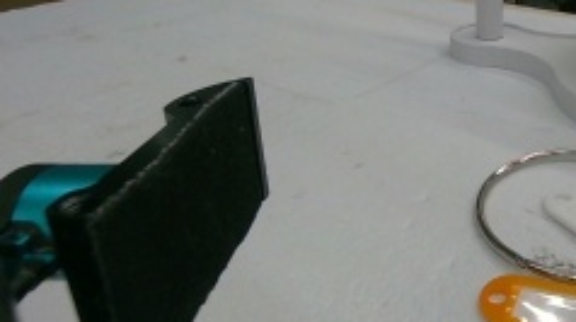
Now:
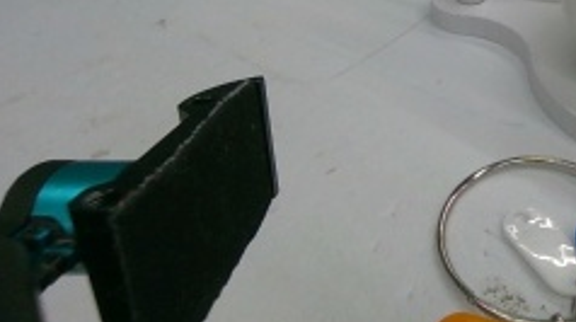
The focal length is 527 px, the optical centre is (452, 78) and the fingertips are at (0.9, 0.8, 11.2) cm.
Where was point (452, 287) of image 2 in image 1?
[497, 255]
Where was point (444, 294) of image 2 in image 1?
[489, 261]
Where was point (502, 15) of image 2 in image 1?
[521, 46]
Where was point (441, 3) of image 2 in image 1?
[461, 38]
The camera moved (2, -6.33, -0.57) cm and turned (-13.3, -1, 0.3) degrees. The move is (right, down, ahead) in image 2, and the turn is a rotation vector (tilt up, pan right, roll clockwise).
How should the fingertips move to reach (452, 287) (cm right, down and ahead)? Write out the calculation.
Same point in image 1: (497, 255)
Lens distortion: small
Corrected for the turn = (497, 255) rotated by (13.3, 1, -0.3) degrees = (505, 126)
Shift in y = 126 - 287 = -161 px
Pixels from centre = 126 - 78 = 48 px
Depth = (focal length * move down - pixels from centre * move ahead) / shift = (527 * (-6.33) - 48 * (-0.57)) / (-161) = (-3335.91 - (-27.36)) / (-161) = -3308.55 / (-161) = 20.6 cm
Right of the camera = (x - centre x) * depth / focal length = (452 - 452) * 20.6 / 527 = 0.0 cm
Down from the camera = (y - centre y) * depth / focal length = (287 - 78) * 20.6 / 527 = 8.2 cm
From the fingertips = (right, down, depth) - fingertips = (0.0, 8.2, 20.6) - (0.9, 0.8, 11.2) = (-0.9, 7.4, 9.4) cm
Would the fingertips close on that exact spot? no
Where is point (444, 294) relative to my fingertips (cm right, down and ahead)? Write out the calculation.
Same point in image 1: (489, 261)
Lens distortion: small
Corrected for the turn = (489, 261) rotated by (13.3, 1, -0.3) degrees = (497, 132)
Shift in y = 132 - 294 = -162 px
Pixels from centre = 132 - 78 = 54 px
Depth = (focal length * move down - pixels from centre * move ahead) / shift = (527 * (-6.33) - 54 * (-0.57)) / (-162) = (-3335.91 - (-30.78)) / (-162) = -3305.13 / (-162) = 20.4 cm
Right of the camera = (x - centre x) * depth / focal length = (444 - 452) * 20.4 / 527 = -0.3 cm
Down from the camera = (y - centre y) * depth / focal length = (294 - 78) * 20.4 / 527 = 8.4 cm
From the fingertips = (right, down, depth) - fingertips = (-0.3, 8.4, 20.4) - (0.9, 0.8, 11.2) = (-1.2, 7.6, 9.2) cm
Would the fingertips close on that exact spot? no
